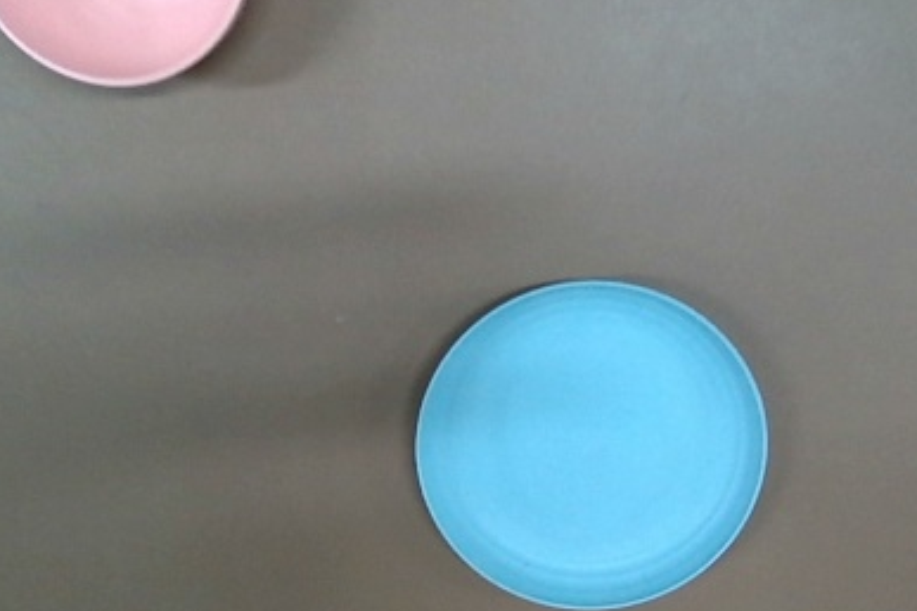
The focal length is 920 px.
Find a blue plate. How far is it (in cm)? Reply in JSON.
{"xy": [593, 436], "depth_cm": 54.2}
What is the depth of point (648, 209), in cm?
51.2
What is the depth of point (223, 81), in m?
0.492
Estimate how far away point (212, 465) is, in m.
0.547
